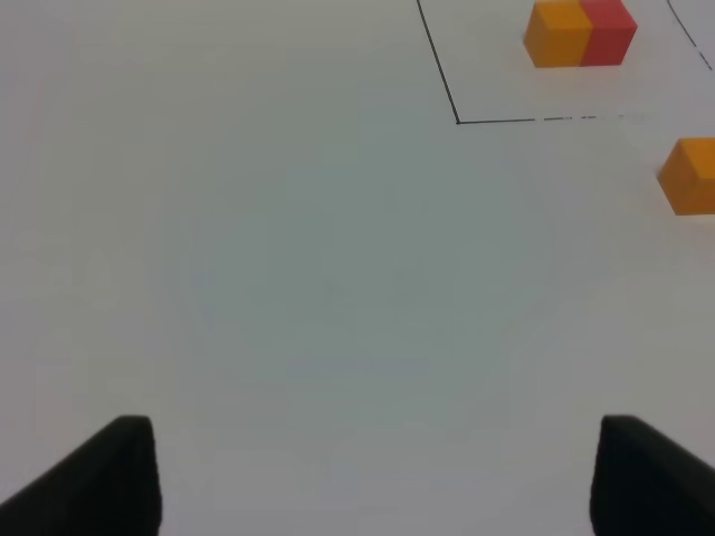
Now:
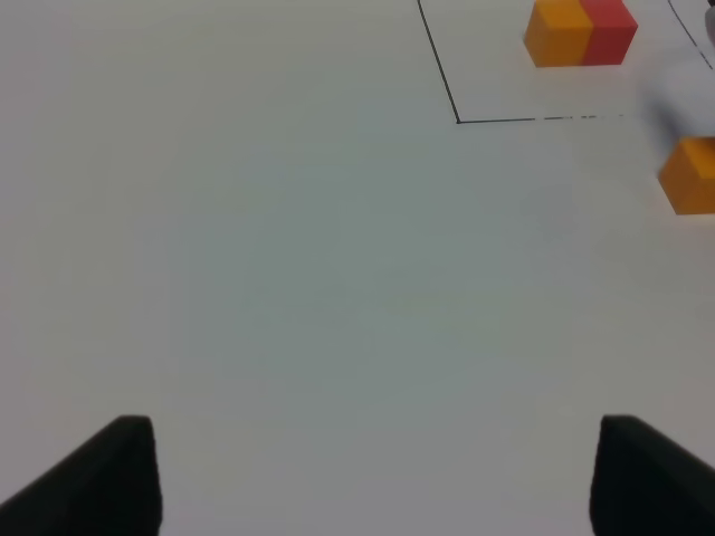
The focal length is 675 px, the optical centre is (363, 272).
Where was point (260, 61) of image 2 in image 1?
[260, 62]
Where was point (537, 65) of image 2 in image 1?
[537, 65]
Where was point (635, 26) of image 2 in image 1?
[634, 26]
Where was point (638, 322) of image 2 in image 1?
[638, 322]
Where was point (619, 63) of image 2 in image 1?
[618, 63]
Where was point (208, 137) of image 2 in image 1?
[207, 137]
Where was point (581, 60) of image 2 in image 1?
[580, 61]
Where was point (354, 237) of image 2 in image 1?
[354, 237]
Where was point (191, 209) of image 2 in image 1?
[191, 209]
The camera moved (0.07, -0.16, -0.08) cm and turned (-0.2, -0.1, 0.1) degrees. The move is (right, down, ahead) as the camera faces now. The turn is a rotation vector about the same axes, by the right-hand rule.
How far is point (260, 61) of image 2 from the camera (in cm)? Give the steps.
Same point in image 1: (260, 62)
Lens distortion: small
With the camera's turn undone = (260, 62) rotated by (0.2, 0.1, -0.1) degrees = (261, 60)
Parallax in x = 261 - 260 = 1 px, too small to triangulate
Depth ≈ 54.7 cm
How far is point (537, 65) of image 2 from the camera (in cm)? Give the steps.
Same point in image 1: (537, 65)
Lens distortion: small
With the camera's turn undone = (537, 65) rotated by (0.2, 0.1, -0.1) degrees = (538, 62)
Parallax in y = 62 - 65 = -3 px, too small to triangulate
Depth ≈ 57.6 cm
